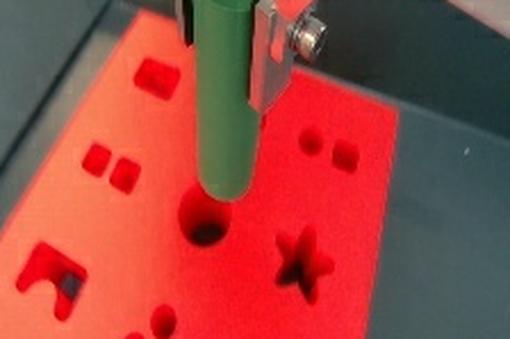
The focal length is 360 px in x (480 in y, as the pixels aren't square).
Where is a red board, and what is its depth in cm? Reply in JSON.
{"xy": [117, 287], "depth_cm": 21.7}
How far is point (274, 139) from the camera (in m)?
0.259
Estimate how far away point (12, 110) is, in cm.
32.7
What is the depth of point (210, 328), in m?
0.205
